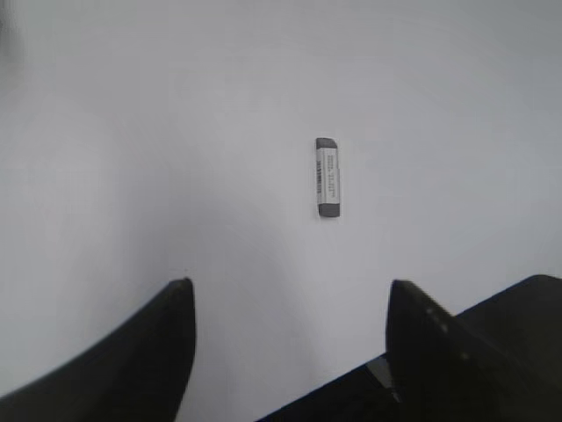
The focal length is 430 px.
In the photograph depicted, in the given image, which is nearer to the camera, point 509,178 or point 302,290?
point 302,290

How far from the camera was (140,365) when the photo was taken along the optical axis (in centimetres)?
8.1

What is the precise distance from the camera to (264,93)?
13.32 inches

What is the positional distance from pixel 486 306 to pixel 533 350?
0.060 metres

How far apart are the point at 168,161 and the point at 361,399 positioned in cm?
23.1

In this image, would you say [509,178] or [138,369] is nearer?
[138,369]

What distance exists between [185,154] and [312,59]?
13.3cm

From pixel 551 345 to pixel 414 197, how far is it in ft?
0.602

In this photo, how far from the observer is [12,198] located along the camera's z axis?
0.896ft

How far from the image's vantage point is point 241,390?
30.2cm

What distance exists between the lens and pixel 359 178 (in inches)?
14.00

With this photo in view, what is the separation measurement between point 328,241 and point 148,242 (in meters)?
0.135

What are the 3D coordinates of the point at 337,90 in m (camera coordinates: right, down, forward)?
(0.047, -0.087, 0.360)

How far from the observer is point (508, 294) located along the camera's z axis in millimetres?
385

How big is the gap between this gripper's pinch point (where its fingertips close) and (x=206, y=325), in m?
0.197

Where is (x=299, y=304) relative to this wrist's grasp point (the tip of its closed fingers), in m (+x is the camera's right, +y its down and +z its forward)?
(0.011, 0.050, 0.204)

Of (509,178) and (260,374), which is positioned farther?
(509,178)

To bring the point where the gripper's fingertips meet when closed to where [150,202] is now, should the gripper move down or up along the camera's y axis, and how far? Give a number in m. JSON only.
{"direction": "up", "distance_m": 0.027}

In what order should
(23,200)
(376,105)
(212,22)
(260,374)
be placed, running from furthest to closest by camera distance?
(376,105)
(212,22)
(260,374)
(23,200)

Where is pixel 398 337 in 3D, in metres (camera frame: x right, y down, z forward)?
(0.029, 0.035, 0.109)

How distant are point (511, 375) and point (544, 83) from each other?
451mm

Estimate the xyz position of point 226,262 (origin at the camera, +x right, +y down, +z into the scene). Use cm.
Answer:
(-3.9, 4.8, 31.1)

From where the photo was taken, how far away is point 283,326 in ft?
1.044

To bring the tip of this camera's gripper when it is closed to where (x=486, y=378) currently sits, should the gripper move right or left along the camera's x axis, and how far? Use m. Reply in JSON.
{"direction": "right", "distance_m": 0.032}

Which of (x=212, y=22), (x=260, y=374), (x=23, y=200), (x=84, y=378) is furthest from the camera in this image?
(x=212, y=22)

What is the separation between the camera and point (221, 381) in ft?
0.980

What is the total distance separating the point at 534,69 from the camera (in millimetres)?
435
